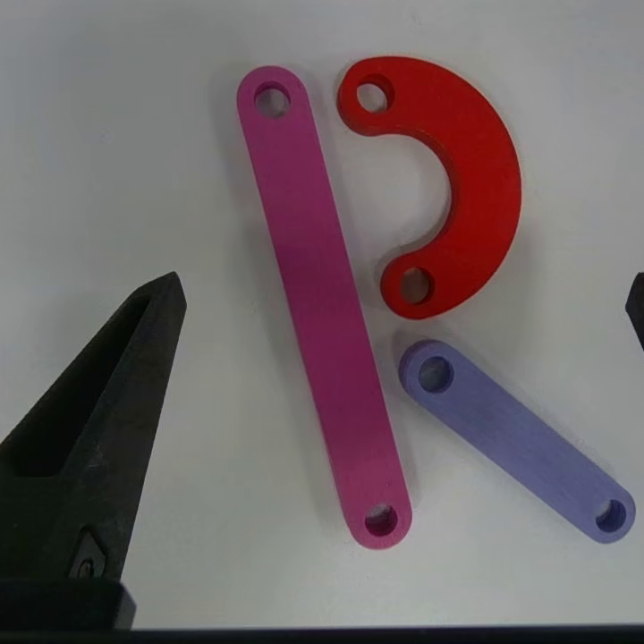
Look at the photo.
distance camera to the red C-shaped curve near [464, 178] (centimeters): 15.3
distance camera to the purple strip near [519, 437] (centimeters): 16.2
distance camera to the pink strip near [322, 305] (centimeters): 14.7
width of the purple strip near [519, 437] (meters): 0.018
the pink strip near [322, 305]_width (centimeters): 1.8
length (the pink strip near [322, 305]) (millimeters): 127
